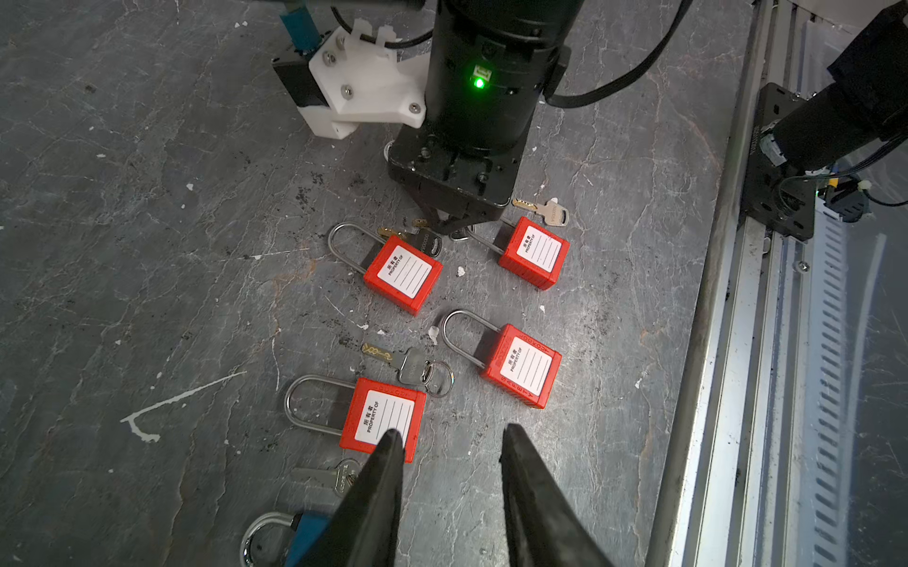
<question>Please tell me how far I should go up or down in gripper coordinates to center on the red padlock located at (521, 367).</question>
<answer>Down 7 centimeters.</answer>
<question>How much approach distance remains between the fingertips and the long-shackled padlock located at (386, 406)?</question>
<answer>8 centimeters.</answer>
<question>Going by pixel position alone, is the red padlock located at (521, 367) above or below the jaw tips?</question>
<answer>Above.</answer>
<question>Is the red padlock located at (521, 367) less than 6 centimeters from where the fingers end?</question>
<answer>No.</answer>
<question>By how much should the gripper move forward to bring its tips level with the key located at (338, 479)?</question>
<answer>6 centimeters.</answer>
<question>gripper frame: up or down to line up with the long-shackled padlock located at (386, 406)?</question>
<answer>Down.</answer>
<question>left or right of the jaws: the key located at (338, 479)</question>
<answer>Left.</answer>
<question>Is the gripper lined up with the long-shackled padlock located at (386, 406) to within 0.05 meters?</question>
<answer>No.</answer>
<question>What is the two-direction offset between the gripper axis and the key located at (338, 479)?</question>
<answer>Left 7 centimeters, then down 11 centimeters.</answer>
